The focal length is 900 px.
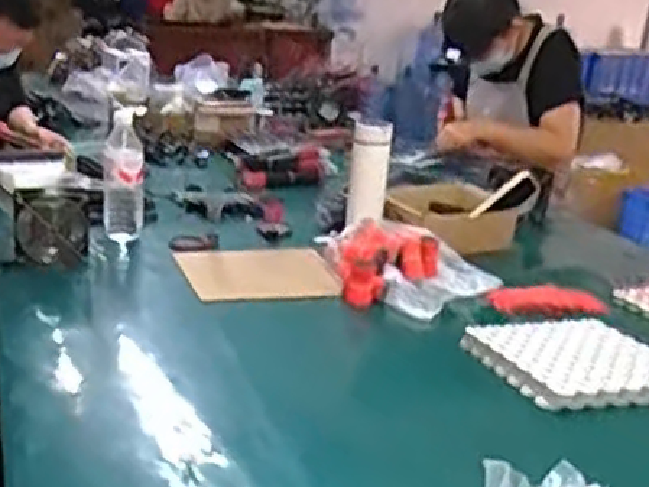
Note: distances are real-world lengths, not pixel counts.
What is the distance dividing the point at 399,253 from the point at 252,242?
0.31 meters

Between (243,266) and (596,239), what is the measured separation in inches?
45.34

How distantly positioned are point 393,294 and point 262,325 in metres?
0.22

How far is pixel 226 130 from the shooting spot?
2.86m

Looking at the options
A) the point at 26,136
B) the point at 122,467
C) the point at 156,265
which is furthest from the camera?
the point at 26,136

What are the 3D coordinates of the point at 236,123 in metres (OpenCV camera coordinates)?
(-0.293, -0.376, 2.899)

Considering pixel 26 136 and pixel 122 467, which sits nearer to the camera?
pixel 122 467

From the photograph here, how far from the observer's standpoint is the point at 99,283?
4.852 feet

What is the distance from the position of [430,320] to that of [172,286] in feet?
1.47

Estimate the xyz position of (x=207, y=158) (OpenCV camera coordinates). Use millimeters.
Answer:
(-343, -240, 2577)

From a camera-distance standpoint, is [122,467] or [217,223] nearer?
[122,467]

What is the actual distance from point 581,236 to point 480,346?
125.9cm

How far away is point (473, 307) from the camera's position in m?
1.57

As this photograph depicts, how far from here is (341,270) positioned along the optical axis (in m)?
1.55

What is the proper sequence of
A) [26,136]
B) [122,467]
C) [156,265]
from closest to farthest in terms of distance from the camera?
[122,467] → [156,265] → [26,136]

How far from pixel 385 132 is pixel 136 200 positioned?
47.5cm

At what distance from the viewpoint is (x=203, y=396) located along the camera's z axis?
1059mm

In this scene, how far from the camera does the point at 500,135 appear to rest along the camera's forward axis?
2708 mm

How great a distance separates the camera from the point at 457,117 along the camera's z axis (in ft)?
9.58

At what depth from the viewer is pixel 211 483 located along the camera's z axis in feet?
2.90

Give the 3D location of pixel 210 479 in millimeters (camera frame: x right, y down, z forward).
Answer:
(-118, 240, 890)

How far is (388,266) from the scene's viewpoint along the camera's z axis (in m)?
1.54
